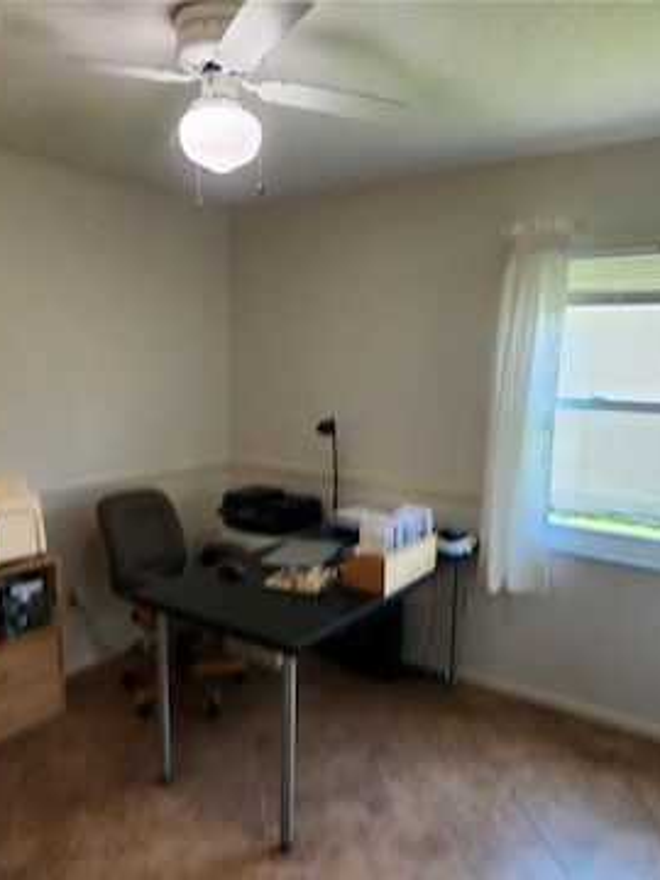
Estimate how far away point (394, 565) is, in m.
2.350
